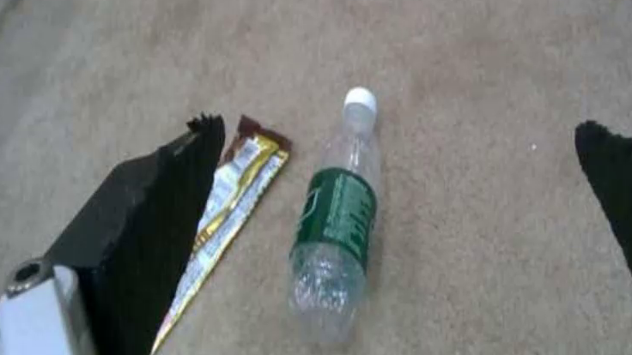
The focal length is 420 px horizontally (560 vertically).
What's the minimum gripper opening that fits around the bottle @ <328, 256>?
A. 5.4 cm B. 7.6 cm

A

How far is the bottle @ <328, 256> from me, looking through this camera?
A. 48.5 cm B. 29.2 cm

B

